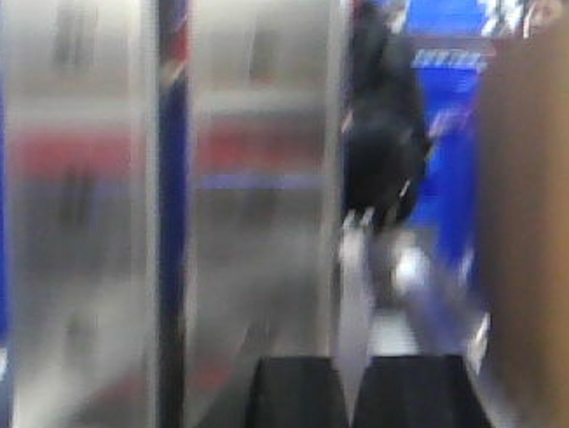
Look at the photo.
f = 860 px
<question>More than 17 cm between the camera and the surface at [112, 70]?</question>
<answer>Yes.</answer>
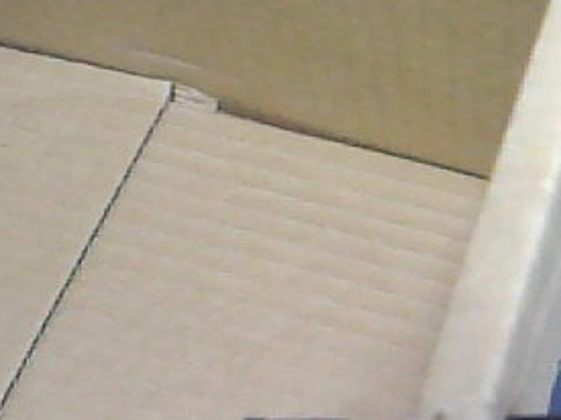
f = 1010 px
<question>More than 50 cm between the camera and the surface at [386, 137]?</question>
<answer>No.</answer>
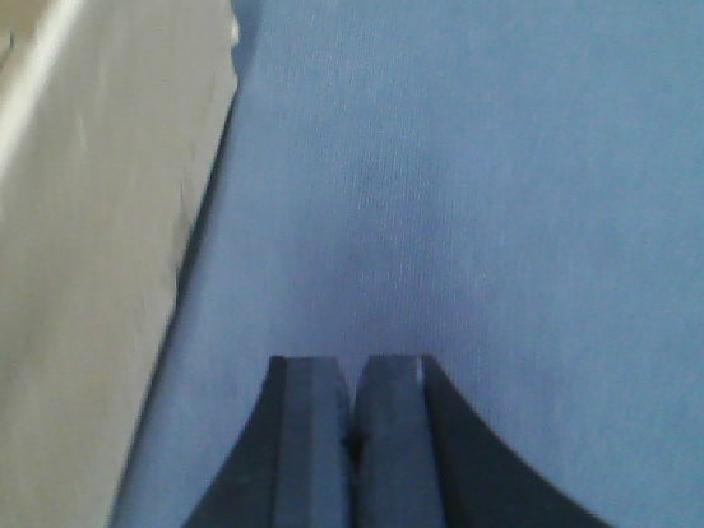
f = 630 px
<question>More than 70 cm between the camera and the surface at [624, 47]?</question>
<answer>No.</answer>
